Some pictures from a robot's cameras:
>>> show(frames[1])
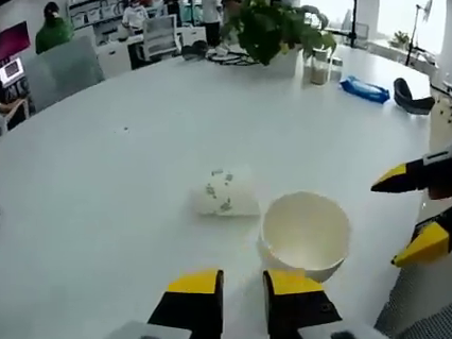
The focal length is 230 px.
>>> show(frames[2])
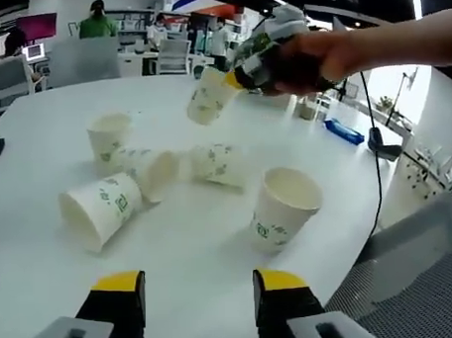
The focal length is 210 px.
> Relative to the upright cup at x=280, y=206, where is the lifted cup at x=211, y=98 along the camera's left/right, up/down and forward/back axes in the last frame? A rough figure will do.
6 cm to the left, then 15 cm up, then 13 cm forward
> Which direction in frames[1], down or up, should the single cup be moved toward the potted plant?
up
